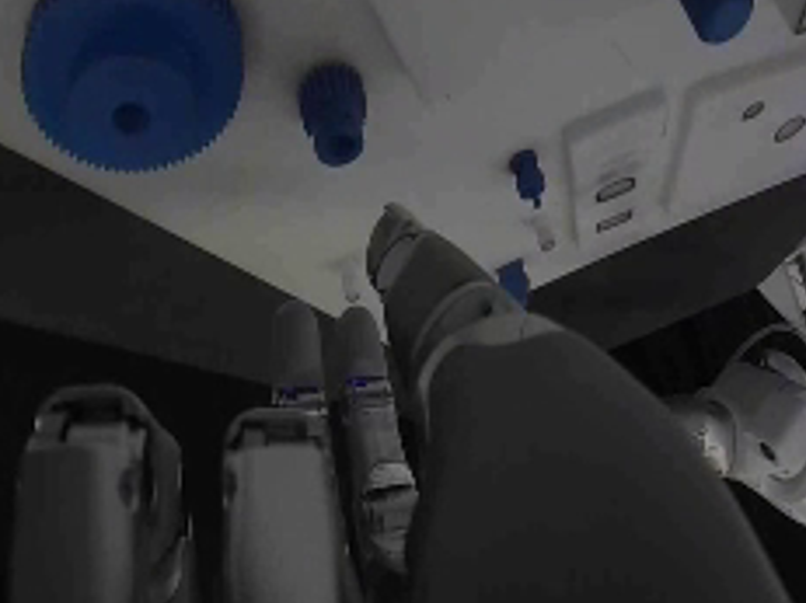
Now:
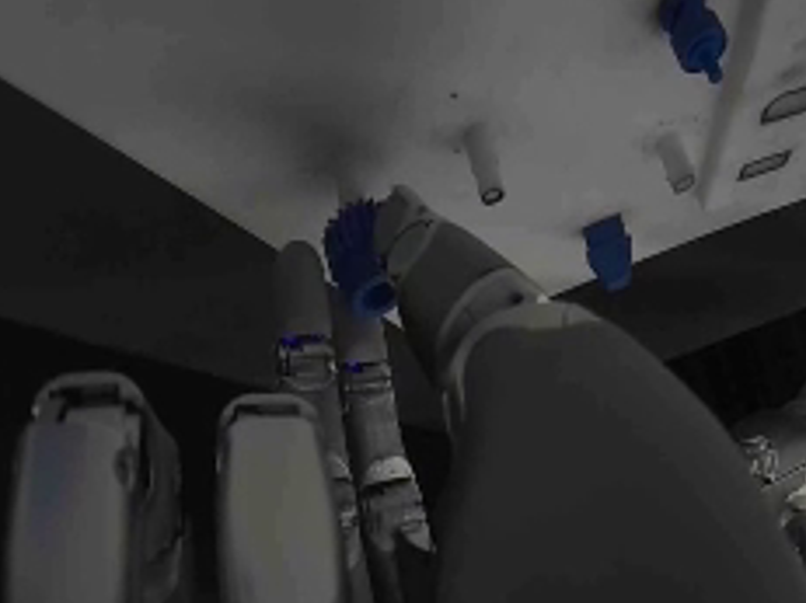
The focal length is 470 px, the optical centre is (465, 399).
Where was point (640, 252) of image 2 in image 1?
[536, 282]
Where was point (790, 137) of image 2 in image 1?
[626, 204]
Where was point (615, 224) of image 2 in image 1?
[518, 265]
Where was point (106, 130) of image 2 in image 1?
[220, 254]
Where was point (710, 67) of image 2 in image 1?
[534, 196]
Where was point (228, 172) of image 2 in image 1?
[280, 269]
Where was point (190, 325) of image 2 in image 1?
[240, 348]
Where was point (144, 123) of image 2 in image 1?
[241, 251]
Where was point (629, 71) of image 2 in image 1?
[499, 194]
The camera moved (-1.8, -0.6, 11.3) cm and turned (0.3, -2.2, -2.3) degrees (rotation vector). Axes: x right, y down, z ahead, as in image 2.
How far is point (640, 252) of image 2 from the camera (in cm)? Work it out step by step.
In image 1: (536, 282)
Lens distortion: too large to triangulate
Depth by eye ≈ 24.7 cm
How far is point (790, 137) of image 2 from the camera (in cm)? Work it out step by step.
In image 1: (626, 204)
Lens distortion: too large to triangulate
Depth by eye ≈ 15.1 cm
